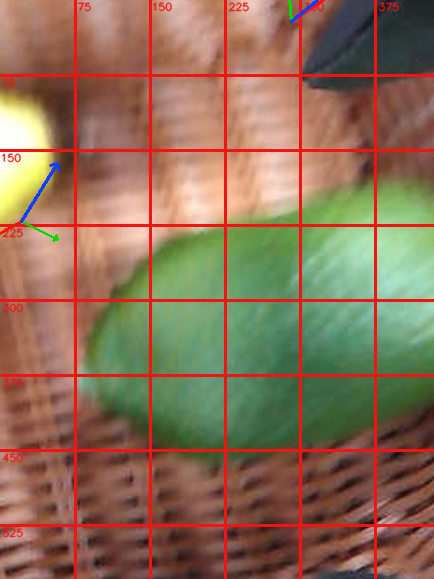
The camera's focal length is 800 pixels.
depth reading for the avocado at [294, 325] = 14.9 cm
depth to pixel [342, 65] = 11.4 cm
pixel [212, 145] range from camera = 20.5 cm
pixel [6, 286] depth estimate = 19.9 cm
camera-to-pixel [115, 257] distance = 20.1 cm
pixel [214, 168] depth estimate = 20.5 cm
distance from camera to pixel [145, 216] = 20.2 cm
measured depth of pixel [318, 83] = 12.2 cm
